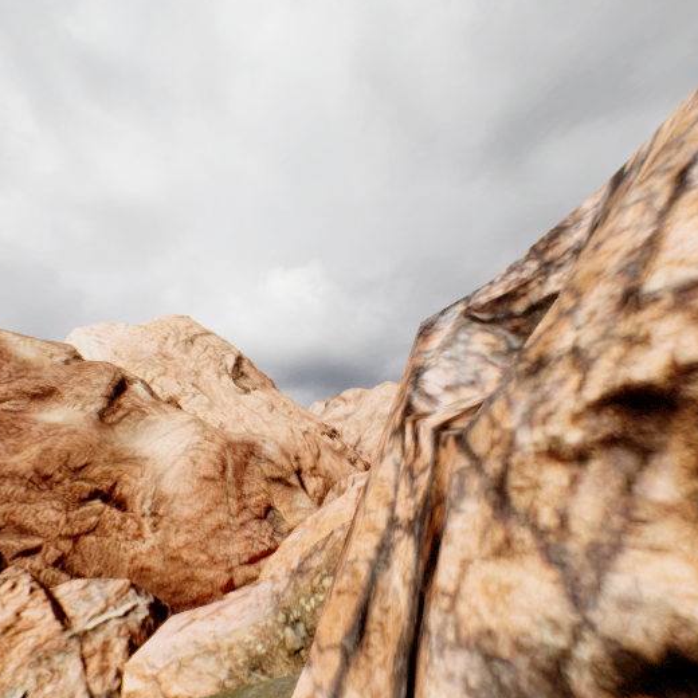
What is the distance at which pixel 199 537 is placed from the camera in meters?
15.4

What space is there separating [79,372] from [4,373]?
246 centimetres

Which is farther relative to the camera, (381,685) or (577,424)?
(381,685)

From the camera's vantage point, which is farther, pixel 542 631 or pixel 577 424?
pixel 577 424

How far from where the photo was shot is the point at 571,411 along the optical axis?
8.77 ft

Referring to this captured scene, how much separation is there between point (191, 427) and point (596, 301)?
56.0 ft

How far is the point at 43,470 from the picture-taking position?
14.4 metres

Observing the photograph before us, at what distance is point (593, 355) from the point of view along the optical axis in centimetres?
273

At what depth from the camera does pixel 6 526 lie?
1333cm

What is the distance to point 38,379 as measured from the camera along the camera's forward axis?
16752mm

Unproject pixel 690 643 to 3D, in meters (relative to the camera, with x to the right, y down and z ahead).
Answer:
(1.57, 1.36, 1.91)

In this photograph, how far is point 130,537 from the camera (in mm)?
14511

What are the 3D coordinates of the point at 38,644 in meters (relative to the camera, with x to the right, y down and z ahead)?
(-8.27, 7.91, 10.78)

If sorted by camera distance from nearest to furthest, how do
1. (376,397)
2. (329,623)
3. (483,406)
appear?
(483,406) < (329,623) < (376,397)

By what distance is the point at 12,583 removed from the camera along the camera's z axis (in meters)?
12.2

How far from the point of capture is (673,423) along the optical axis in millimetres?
2227

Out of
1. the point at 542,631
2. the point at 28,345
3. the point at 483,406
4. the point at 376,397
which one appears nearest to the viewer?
the point at 542,631

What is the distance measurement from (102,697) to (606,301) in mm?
14769

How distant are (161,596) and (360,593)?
1390 centimetres

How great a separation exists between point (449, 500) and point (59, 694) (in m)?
13.1

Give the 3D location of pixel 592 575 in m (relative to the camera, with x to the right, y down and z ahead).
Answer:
(1.29, 1.20, 2.21)

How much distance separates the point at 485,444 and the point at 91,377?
1823 cm

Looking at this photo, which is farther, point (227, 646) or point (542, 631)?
point (227, 646)
